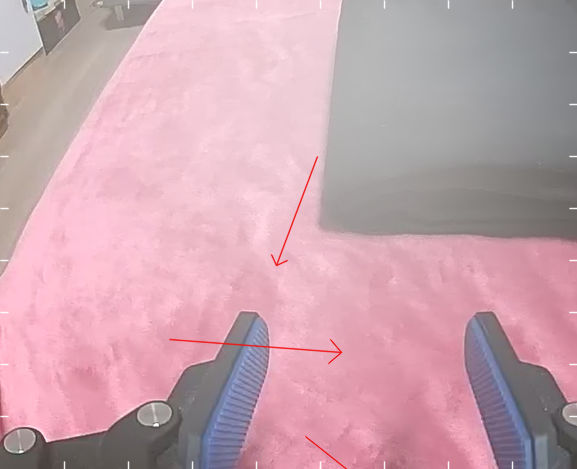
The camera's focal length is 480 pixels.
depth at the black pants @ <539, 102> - 239 mm.
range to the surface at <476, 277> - 248 mm.
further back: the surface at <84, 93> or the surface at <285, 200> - The surface at <84, 93>.
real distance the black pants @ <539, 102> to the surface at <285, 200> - 164 mm.
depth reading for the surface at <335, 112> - 277 mm.
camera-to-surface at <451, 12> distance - 297 mm.
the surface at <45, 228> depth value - 308 mm.
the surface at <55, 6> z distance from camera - 1550 mm.
